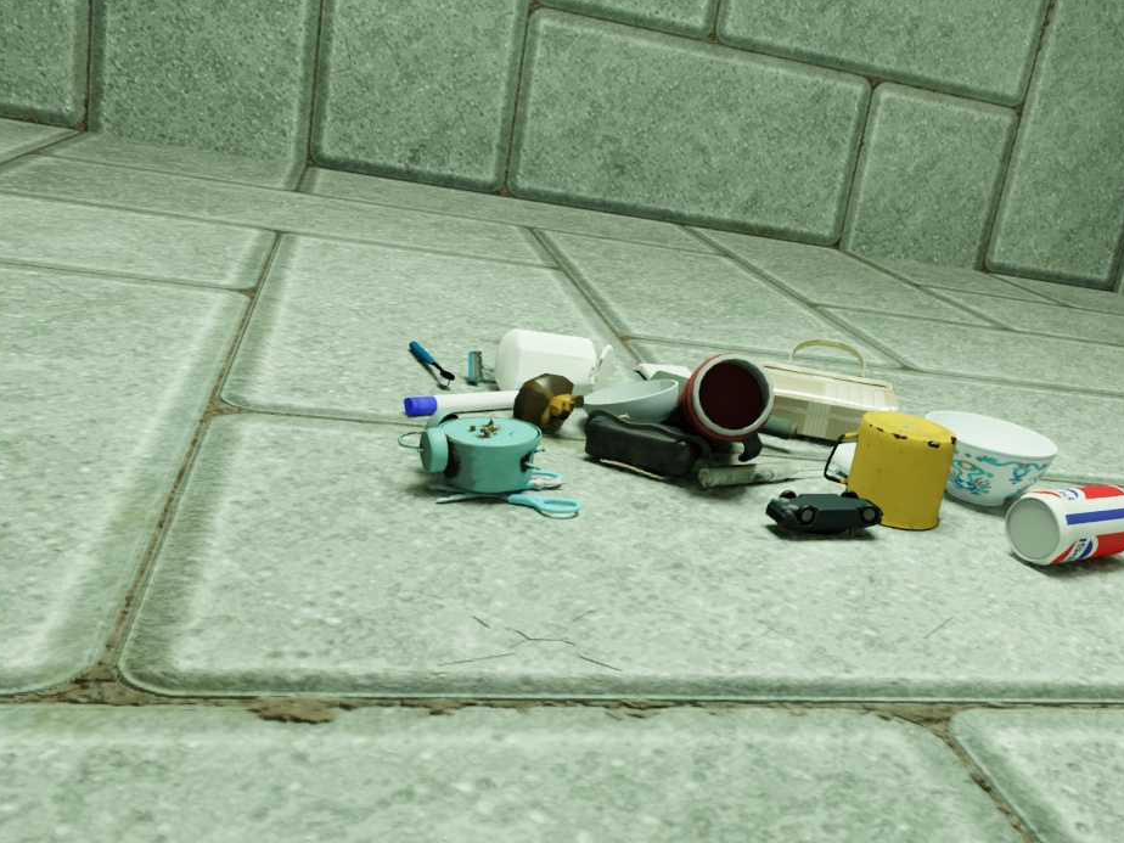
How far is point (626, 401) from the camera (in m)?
1.186
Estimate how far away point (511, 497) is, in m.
0.956
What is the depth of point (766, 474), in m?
1.137
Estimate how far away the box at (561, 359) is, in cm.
127.2
